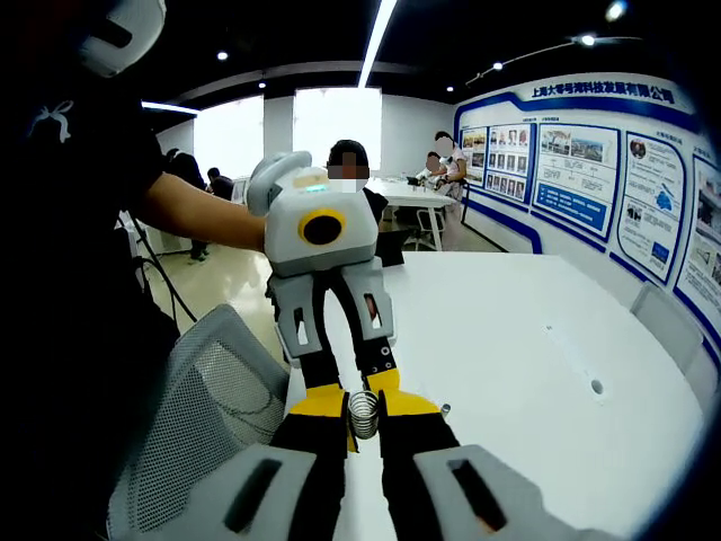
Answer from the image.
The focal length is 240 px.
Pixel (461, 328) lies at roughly 0.48 m from the camera.
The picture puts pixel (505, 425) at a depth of 0.26 m.
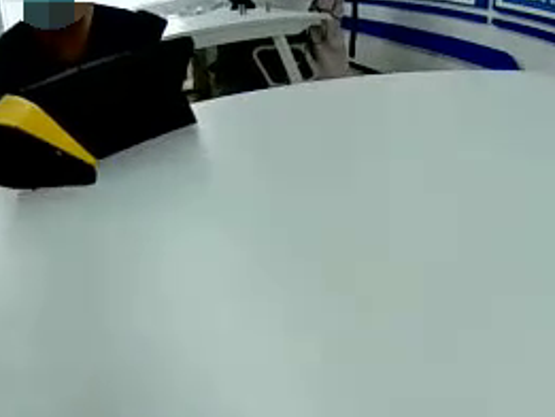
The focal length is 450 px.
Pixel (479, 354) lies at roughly 0.21 m from the camera.
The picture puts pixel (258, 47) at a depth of 2.25 m.
